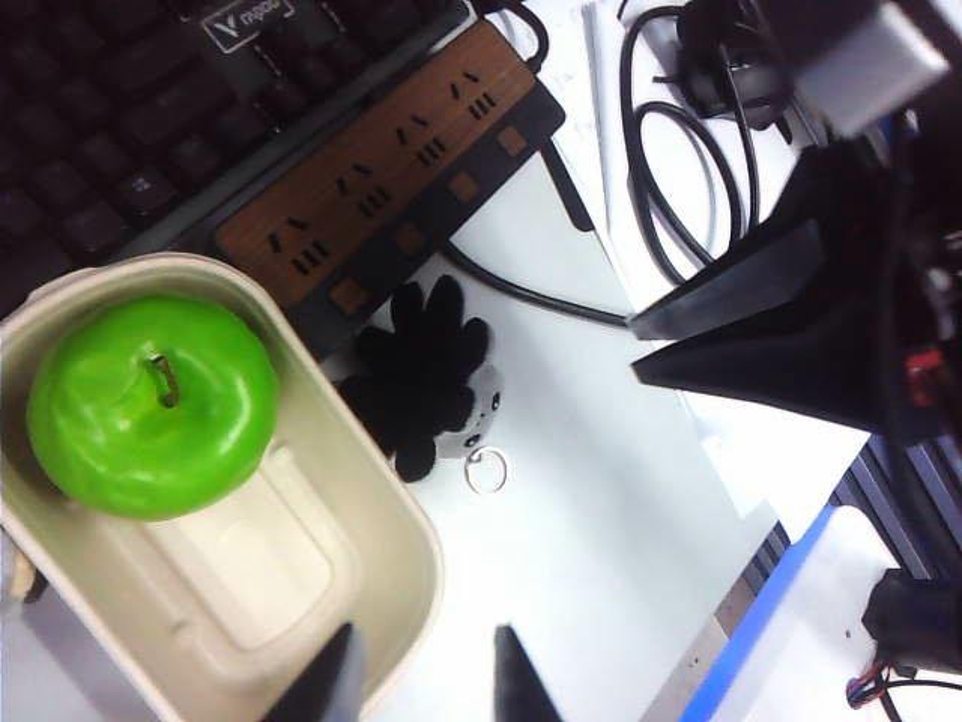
<question>How far to go forward till I'm level with the octopus seen at column 480, row 399? Measure in cm.</question>
<answer>19.1 centimetres</answer>
